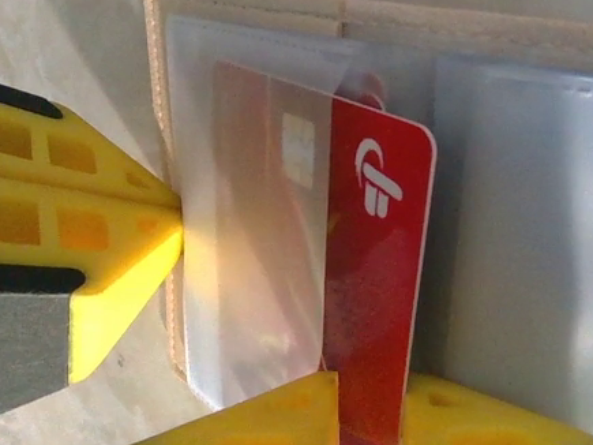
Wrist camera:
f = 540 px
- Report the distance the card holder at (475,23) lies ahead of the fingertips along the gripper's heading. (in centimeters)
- 1.4cm.
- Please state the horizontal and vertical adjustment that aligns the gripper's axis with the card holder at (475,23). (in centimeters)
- Right by 1.6cm, then up by 6.1cm.
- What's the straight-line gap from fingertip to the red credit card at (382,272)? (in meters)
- 0.029m.
